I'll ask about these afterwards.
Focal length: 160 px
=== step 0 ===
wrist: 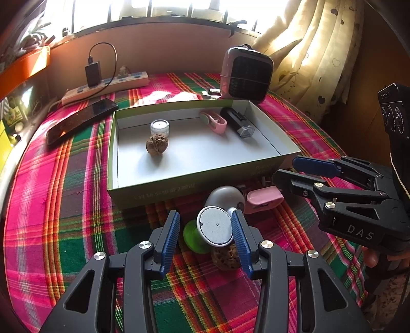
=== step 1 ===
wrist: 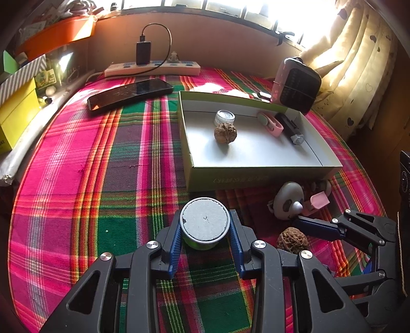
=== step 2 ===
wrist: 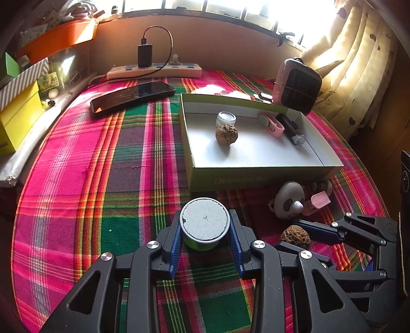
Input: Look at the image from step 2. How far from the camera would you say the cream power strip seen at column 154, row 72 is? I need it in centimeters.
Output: roughly 32.4 cm
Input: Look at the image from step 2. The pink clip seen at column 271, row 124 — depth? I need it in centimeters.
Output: roughly 24.1 cm
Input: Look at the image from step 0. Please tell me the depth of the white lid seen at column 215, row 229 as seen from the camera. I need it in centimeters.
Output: roughly 11.1 cm
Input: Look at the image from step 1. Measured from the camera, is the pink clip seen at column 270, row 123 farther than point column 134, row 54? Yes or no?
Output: no
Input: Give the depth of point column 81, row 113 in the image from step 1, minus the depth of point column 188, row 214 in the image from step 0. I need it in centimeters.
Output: 4.0 cm
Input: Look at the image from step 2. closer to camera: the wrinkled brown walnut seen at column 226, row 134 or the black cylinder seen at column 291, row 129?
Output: the wrinkled brown walnut
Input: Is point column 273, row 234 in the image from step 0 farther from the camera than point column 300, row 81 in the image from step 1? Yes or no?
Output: no
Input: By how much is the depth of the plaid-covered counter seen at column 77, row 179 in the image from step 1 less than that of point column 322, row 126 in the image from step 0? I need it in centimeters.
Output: 67.8 cm
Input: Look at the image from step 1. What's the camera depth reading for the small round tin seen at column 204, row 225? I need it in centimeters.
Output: roughly 10.0 cm
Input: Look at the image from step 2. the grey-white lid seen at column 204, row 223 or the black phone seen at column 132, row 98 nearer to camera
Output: the grey-white lid
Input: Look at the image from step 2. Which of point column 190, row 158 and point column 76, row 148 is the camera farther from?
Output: point column 76, row 148
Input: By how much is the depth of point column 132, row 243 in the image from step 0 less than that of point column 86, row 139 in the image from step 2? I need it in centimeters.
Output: 4.7 cm
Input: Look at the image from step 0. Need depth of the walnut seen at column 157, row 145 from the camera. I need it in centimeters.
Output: roughly 17.9 cm
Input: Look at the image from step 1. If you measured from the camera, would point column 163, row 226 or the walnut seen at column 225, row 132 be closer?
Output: point column 163, row 226
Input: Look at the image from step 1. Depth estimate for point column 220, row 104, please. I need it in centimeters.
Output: roughly 23.2 cm
